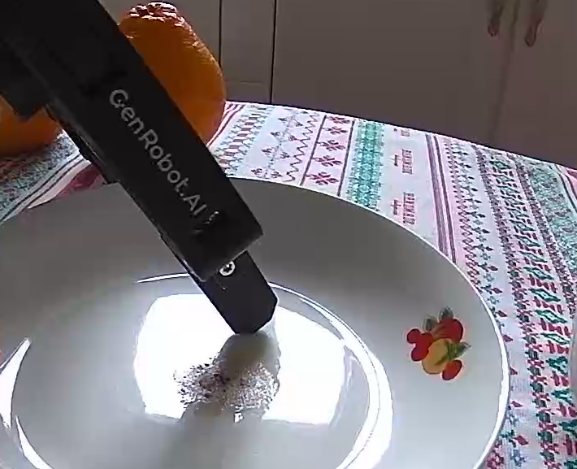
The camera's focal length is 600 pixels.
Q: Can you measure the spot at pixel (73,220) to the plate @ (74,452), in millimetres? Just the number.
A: 79
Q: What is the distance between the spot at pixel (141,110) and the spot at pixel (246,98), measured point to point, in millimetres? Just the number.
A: 908
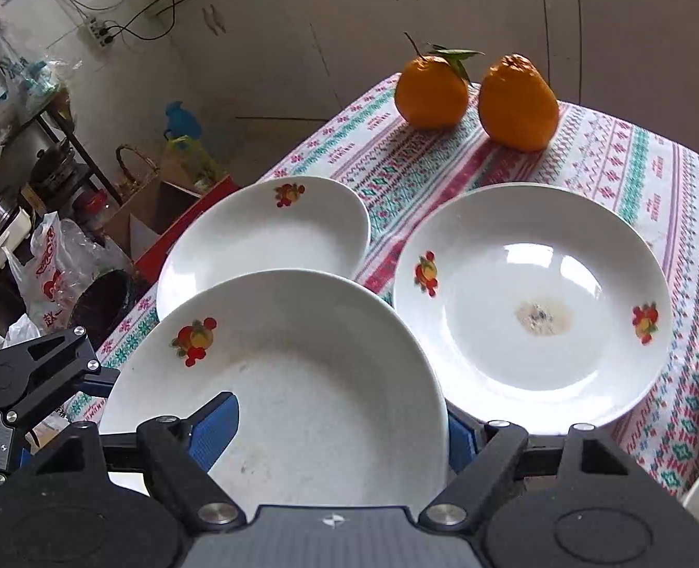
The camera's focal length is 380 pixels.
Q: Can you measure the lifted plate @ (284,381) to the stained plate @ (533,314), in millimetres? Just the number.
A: 166
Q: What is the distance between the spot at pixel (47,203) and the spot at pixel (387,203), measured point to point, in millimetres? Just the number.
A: 1468
